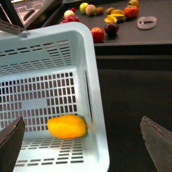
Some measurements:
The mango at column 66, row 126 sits 28.5 centimetres from the gripper's fingertips.
